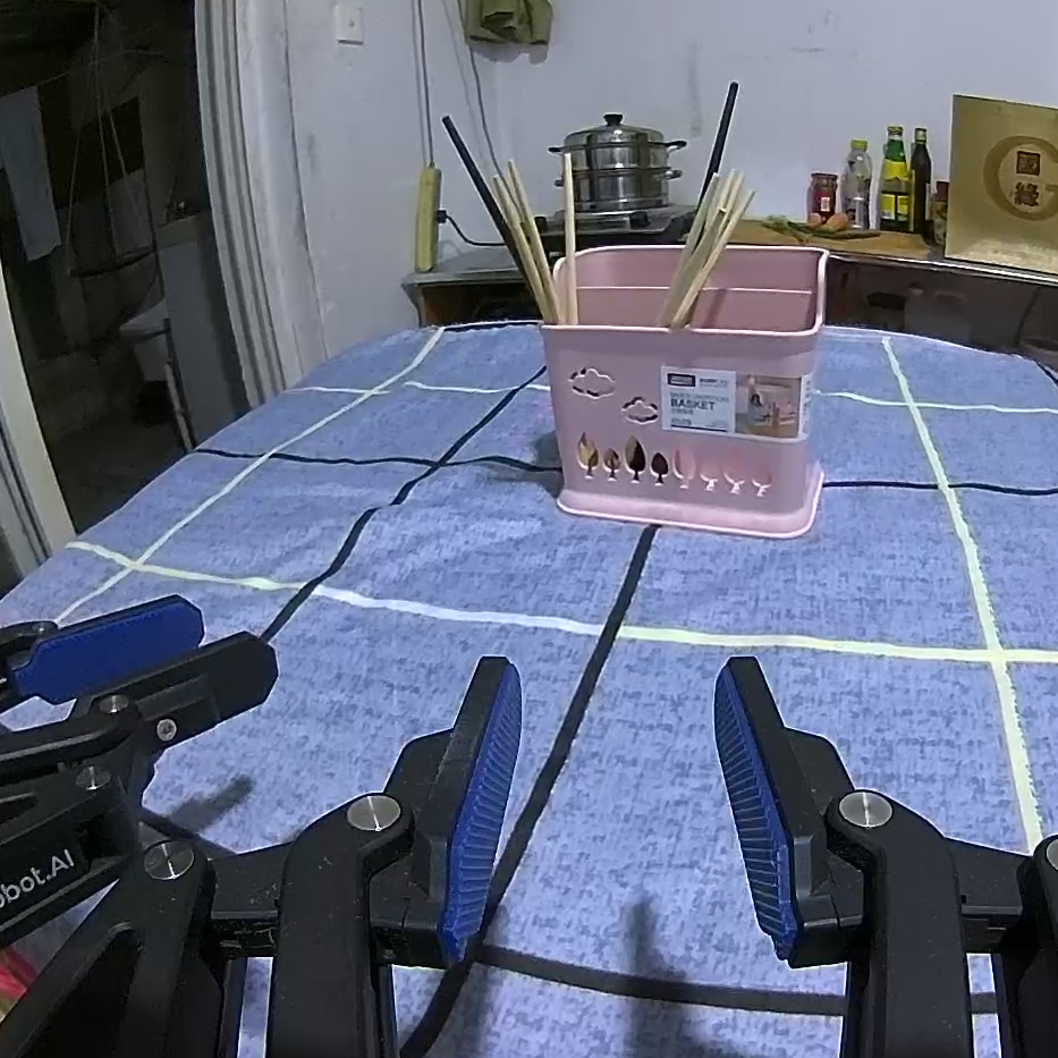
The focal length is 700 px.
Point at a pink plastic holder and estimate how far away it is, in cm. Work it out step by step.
Pixel: (683, 425)
Opposite edges: (550, 387), (811, 392)
Span in pixels = √((811 − 550)² + (392 − 387)²) = 261 px
True span ≈ 13.9 cm
Distance from the camera = focal length × true span / span in pixels = 700 × 13.9 / 261 = 37.3 cm
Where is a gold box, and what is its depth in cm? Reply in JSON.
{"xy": [1023, 164], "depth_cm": 96.2}
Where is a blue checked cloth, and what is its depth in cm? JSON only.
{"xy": [1016, 641], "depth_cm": 26.5}
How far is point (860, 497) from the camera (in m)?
0.39
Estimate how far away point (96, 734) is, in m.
0.10
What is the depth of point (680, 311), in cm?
35.5
